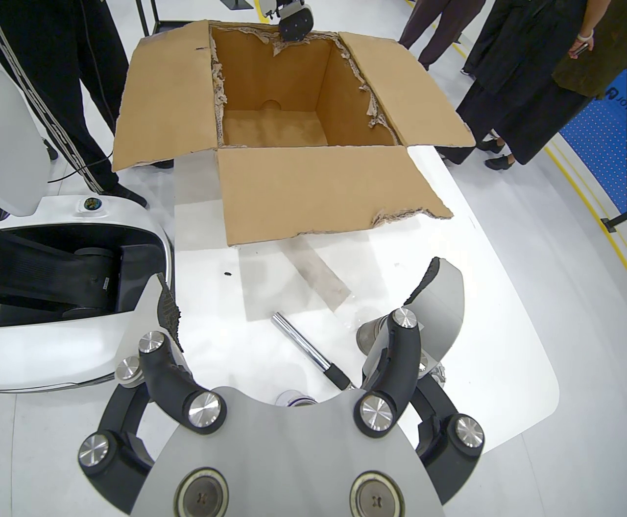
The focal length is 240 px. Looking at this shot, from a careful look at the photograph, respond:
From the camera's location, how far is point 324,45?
16.08 inches

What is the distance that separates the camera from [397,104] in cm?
33.3

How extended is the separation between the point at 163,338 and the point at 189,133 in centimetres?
24.6

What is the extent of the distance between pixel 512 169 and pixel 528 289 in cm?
108.5

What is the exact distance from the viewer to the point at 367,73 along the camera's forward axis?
1.174 feet

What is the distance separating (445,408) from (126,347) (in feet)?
0.367

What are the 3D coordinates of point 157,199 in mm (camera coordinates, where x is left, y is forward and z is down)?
(686, 1109, -266)

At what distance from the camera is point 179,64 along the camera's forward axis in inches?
11.83

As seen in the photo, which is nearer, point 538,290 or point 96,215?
point 96,215

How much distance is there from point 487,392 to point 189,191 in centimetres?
58.6

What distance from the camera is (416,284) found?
0.402m

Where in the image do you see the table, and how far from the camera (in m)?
(209,300), 0.336 m

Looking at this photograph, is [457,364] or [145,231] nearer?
[457,364]

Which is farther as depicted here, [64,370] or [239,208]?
[64,370]

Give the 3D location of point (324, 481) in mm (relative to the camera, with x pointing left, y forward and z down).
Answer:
(-5, 48, 48)

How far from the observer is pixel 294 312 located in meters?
0.348

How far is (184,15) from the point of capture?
6.327ft

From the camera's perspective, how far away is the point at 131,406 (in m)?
0.073
